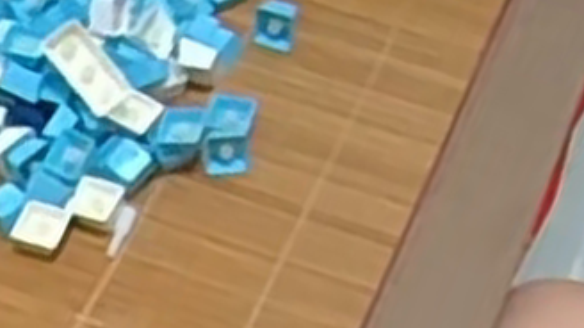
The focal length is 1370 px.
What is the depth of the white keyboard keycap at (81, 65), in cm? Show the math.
Endpoints: (53, 32), (120, 116)
Physical size ≈ 4.2 cm
Apparent size = √((120 − 53)² + (116 − 32)²) = 107 px
Distance from the camera = focal length × physical size ÷ apparent size = 1370 × 4.2 ÷ 107 = 53.8 cm
